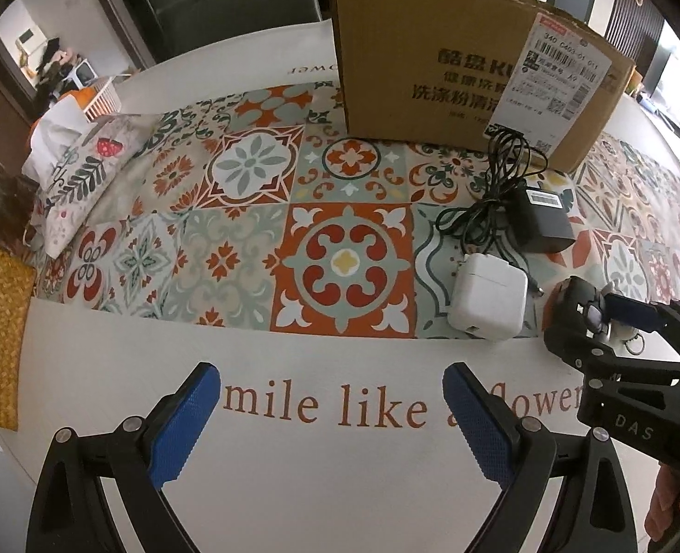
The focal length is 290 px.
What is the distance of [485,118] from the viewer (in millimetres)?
183

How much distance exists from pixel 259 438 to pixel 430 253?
168mm

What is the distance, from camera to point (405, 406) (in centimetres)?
15.6

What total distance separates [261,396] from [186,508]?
0.386 ft

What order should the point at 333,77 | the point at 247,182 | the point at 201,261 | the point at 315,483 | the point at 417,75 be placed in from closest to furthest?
the point at 315,483
the point at 417,75
the point at 201,261
the point at 247,182
the point at 333,77

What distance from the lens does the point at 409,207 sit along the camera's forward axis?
8.08 inches

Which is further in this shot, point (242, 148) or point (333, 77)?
point (333, 77)

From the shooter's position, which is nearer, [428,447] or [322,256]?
[428,447]

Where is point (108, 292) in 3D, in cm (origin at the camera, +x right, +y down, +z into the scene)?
(-22.0, 1.3, 20.5)

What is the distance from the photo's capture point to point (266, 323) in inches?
7.16

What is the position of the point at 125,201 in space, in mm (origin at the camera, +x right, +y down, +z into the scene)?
(-242, -88, 247)

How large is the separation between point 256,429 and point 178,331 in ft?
0.30

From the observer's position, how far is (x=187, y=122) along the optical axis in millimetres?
287

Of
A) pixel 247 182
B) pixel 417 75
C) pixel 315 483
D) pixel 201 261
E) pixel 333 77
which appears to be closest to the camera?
pixel 315 483

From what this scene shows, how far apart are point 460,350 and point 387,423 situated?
0.06 meters

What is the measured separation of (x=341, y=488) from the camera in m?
0.14

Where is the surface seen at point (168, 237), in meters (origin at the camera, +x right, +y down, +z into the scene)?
(-0.151, -0.036, 0.218)

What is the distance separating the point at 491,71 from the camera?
141 millimetres

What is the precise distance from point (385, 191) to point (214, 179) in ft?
0.51

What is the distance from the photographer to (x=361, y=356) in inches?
6.67

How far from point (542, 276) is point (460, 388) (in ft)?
0.46

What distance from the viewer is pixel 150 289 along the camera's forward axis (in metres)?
0.20

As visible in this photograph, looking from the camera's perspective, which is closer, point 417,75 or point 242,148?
point 417,75
